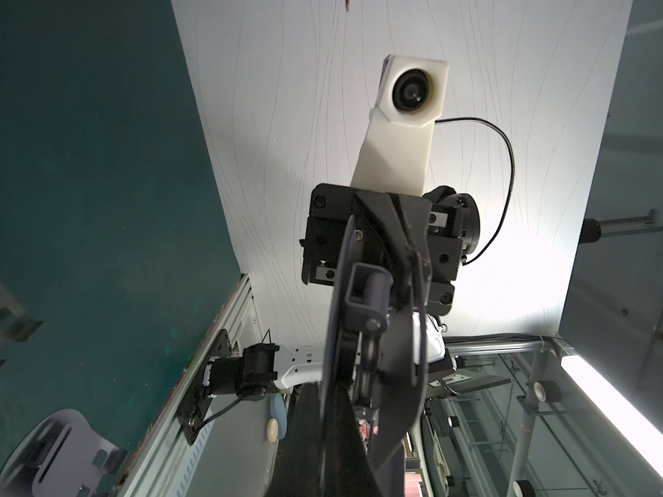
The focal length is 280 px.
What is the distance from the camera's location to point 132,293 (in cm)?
37.7

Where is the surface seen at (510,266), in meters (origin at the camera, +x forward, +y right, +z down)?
(0.798, 0.503, 0.045)

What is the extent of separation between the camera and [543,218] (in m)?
0.74

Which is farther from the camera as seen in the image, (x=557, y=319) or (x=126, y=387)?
(x=557, y=319)

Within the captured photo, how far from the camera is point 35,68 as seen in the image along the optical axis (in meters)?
0.27

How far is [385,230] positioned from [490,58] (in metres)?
0.69

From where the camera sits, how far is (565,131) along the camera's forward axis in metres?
0.66

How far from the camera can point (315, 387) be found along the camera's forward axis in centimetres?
9.2

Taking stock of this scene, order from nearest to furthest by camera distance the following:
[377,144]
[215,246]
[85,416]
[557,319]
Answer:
[377,144]
[85,416]
[215,246]
[557,319]

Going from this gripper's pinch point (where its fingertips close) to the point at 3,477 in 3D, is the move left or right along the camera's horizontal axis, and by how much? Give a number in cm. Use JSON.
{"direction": "left", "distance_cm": 26.8}

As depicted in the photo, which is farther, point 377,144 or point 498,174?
point 498,174

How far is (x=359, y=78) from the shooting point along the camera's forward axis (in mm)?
619

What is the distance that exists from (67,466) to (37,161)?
0.908 ft

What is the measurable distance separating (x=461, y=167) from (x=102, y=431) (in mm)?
797

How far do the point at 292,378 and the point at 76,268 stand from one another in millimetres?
368

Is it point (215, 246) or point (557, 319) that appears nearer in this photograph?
point (215, 246)

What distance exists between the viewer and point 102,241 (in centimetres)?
33.5

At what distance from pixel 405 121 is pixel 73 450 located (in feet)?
1.31

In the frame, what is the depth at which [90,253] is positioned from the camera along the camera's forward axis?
31.7 centimetres

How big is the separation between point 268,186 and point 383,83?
605 mm

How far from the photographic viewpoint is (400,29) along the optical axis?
584 millimetres

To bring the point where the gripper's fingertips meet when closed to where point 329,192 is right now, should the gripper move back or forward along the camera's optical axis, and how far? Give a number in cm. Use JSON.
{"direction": "forward", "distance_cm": 6.5}

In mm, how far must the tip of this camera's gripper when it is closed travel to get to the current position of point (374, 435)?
22

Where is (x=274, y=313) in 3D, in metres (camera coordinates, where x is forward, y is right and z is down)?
(0.874, -0.180, 0.188)

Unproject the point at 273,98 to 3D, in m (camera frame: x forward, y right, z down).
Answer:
(0.632, -0.135, -0.325)

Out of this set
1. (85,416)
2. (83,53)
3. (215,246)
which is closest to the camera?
(85,416)

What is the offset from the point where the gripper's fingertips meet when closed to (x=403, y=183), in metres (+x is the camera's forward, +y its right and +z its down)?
(0.074, 0.046, -0.085)
